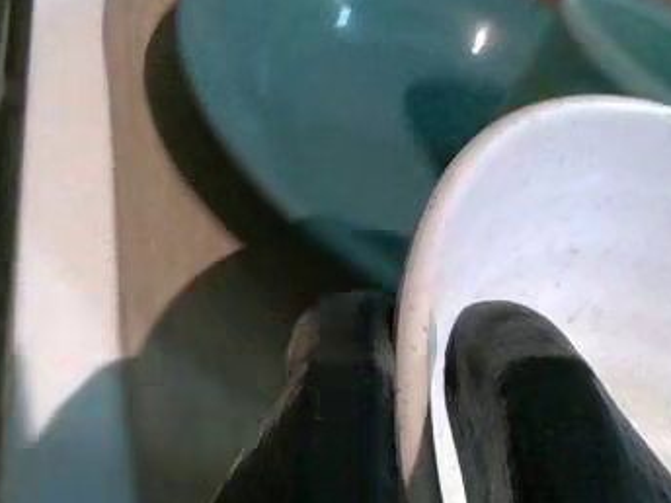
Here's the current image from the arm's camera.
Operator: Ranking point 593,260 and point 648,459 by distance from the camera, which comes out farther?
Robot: point 593,260
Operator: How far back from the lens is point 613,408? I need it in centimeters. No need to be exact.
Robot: around 7 centimeters
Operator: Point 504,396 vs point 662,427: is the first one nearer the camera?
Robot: yes
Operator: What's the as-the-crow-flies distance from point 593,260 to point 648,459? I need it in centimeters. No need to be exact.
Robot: around 10 centimeters
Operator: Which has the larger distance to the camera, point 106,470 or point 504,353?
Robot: point 106,470
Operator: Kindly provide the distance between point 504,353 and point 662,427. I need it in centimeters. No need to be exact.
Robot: around 11 centimeters
